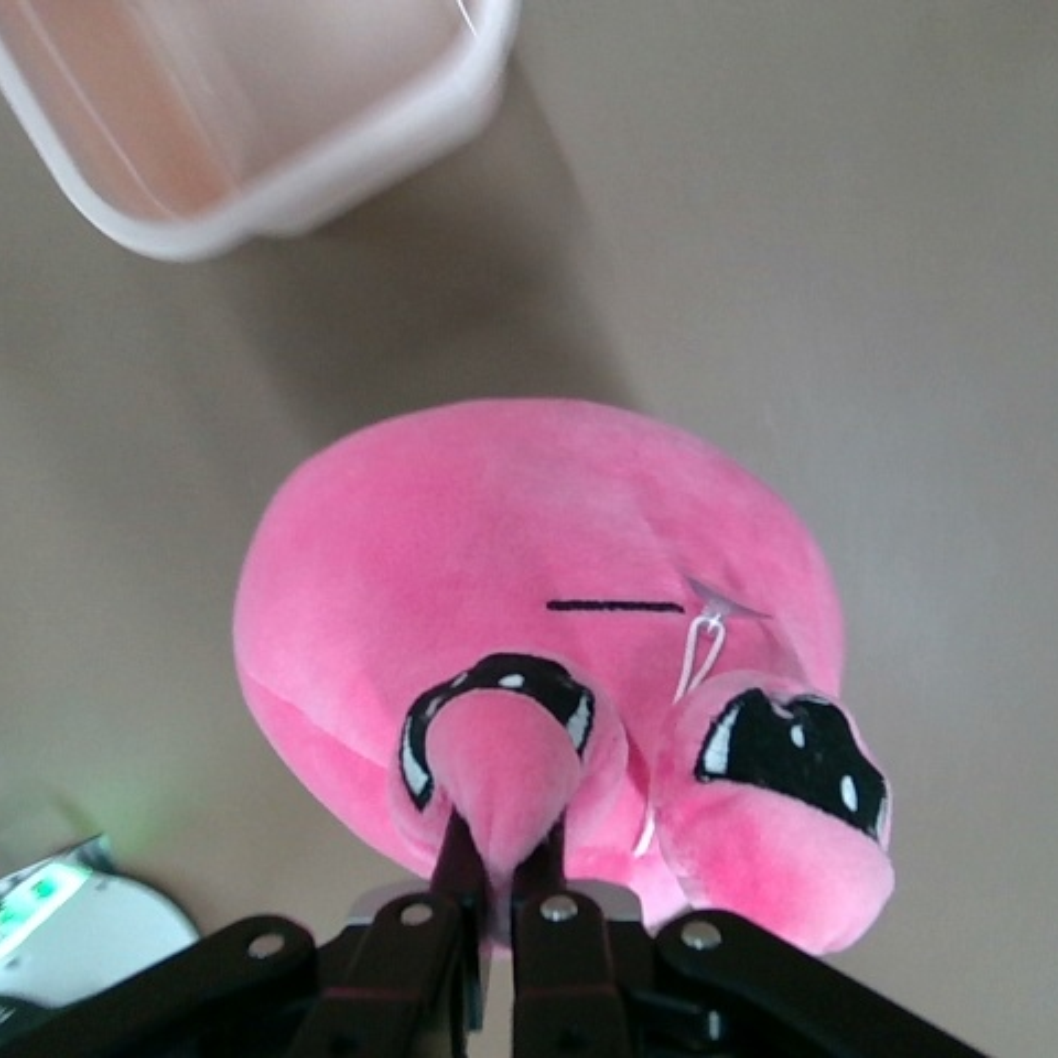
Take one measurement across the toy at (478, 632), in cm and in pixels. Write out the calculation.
Real size ≈ 15.9 cm
Opposite edges: (241, 580), (848, 713)
Size in pixels = √((848 - 241)² + (713 - 580)²) = 621 px
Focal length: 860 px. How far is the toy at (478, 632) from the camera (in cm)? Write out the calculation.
Distance = focal length × real size / size in pixels = 860 × 15.9 / 621 = 22.0 cm
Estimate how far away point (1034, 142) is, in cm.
48.2
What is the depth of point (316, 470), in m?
0.25
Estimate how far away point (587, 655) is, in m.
0.20
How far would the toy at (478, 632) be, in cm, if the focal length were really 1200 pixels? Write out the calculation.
Distance = focal length × real size / size in pixels = 1200 × 15.9 / 621 = 30.7 cm
